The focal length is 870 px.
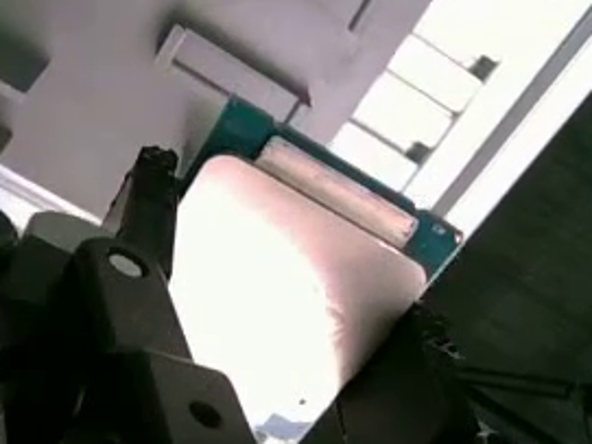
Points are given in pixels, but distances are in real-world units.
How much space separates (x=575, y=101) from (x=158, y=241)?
0.876ft

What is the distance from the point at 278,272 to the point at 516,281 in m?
1.229

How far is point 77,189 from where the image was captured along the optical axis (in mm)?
352

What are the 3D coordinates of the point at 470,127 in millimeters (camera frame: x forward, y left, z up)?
(356, -68, 36)

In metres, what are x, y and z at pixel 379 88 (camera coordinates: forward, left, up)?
(0.347, -0.031, 0.050)

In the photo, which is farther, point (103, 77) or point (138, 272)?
point (103, 77)

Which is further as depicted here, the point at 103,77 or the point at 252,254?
the point at 103,77

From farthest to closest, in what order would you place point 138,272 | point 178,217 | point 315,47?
point 315,47, point 178,217, point 138,272

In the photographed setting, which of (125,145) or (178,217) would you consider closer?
(178,217)

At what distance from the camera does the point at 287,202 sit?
137 millimetres

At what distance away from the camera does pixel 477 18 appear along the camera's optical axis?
1.109 ft

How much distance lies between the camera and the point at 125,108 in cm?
33.9

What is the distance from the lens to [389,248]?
142 millimetres

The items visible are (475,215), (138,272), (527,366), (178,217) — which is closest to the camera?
(138,272)

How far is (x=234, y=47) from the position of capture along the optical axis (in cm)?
33.0

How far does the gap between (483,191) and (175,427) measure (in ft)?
0.990

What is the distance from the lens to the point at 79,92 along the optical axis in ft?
1.102

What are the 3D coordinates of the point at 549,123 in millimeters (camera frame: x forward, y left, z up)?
(355, -98, 37)

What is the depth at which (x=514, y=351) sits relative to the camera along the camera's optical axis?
4.515 ft

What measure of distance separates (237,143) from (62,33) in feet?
0.703

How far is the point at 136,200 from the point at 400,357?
5.1 centimetres

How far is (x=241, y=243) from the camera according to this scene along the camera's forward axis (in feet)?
0.458
